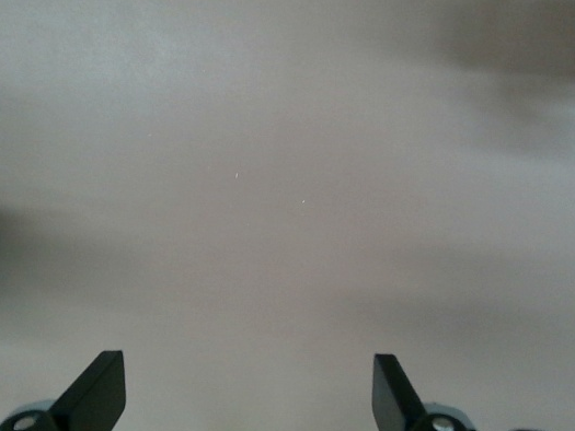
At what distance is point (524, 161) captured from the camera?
567 mm

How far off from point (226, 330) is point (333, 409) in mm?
207

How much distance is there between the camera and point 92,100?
56.8 centimetres

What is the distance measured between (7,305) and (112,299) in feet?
0.547

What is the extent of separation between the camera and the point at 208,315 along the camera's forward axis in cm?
62.7

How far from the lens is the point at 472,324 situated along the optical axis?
61.6 centimetres

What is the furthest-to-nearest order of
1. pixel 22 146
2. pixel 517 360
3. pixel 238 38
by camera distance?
pixel 517 360 > pixel 22 146 > pixel 238 38

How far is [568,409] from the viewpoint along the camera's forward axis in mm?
639

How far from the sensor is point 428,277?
0.604 m

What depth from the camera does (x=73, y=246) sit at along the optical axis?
612mm

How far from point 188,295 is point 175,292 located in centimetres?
2.0

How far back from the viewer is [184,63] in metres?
0.554

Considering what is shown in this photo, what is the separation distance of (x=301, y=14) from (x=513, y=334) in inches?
21.08

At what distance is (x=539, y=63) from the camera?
54.1 centimetres

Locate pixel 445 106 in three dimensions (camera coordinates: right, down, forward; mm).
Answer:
(207, -143, 556)

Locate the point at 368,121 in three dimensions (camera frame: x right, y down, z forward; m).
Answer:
(0.107, -0.124, 0.563)

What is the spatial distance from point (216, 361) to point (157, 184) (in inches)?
11.06

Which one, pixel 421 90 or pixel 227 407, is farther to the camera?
pixel 227 407

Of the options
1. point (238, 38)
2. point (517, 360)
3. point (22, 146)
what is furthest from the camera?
point (517, 360)

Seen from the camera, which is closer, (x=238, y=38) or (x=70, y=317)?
(x=238, y=38)

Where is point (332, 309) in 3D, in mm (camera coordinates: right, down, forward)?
(65, 136, 619)

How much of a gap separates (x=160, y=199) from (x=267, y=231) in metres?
0.157
